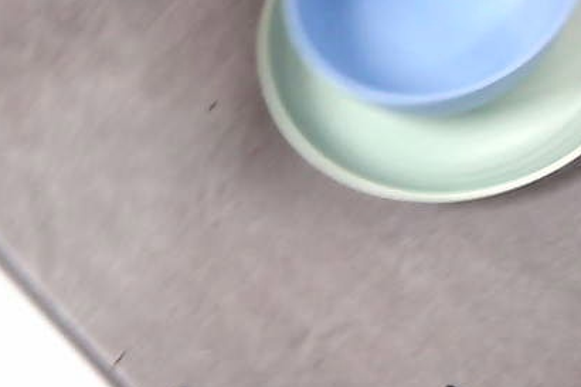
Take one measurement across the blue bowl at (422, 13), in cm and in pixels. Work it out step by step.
True span ≈ 13.0 cm
Opposite edges: (285, 14), (570, 14)
Span in pixels = 570 - 285 = 285 px
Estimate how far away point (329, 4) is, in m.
0.33
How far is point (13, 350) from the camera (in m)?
0.37
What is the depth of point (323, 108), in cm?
35.5
